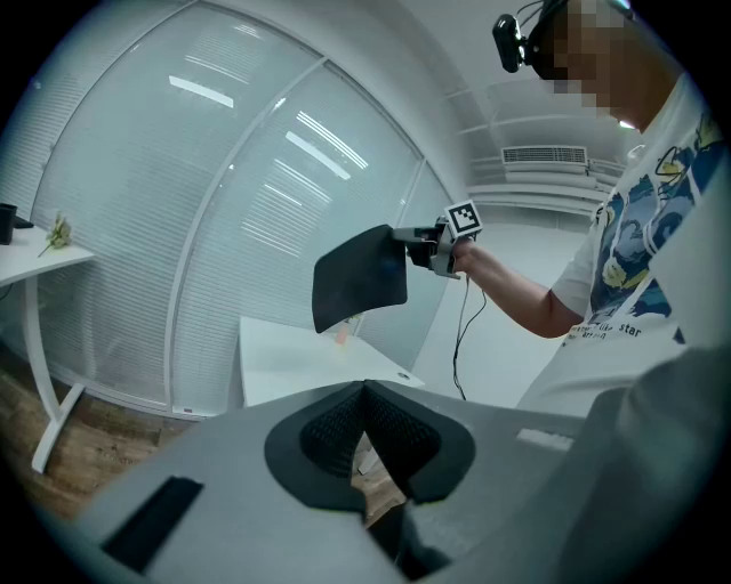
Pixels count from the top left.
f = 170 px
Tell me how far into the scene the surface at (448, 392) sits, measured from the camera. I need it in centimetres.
about 169.2 centimetres
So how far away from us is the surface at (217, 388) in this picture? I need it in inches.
about 29.0 inches
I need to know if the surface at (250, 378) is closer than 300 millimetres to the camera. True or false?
false
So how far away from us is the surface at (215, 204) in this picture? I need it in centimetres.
about 58.8 centimetres
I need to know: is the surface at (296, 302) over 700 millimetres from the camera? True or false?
true
